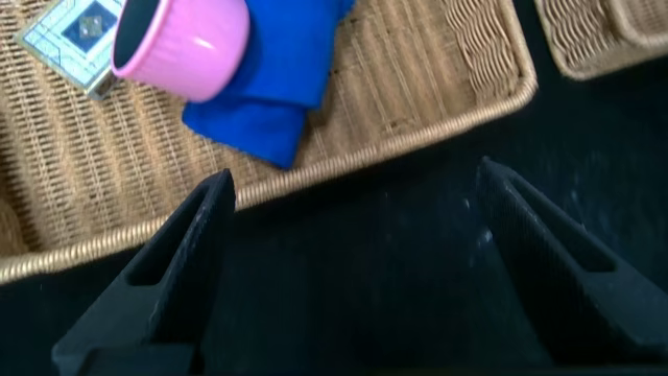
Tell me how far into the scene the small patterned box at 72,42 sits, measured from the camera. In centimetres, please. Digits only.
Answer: 24.1
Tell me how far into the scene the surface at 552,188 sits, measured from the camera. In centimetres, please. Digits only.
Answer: 31.3
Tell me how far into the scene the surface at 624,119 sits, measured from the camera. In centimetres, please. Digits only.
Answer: 33.3
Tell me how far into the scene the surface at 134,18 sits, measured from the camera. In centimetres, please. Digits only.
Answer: 20.5
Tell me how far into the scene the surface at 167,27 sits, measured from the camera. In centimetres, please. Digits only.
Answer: 18.0
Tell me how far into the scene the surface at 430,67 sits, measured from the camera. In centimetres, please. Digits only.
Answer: 30.2
